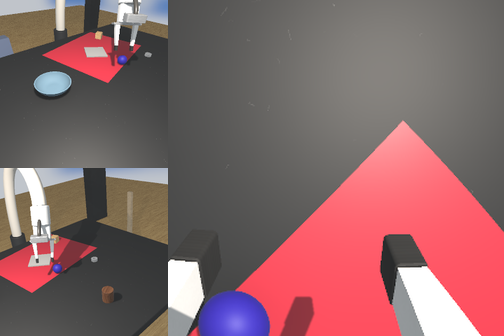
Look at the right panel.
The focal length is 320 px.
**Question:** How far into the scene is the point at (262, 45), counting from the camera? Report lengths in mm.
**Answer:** Looks like 202 mm.

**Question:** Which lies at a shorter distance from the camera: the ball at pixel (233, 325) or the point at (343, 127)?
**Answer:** Going with the ball at pixel (233, 325).

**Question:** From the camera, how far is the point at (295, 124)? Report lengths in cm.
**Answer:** Somewhere near 20.2 cm.

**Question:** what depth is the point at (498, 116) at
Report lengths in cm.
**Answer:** 21.7 cm.

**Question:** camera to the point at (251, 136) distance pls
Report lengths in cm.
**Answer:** 19.8 cm, roughly.

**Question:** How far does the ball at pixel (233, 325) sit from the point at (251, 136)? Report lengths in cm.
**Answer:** 11.3 cm or so.

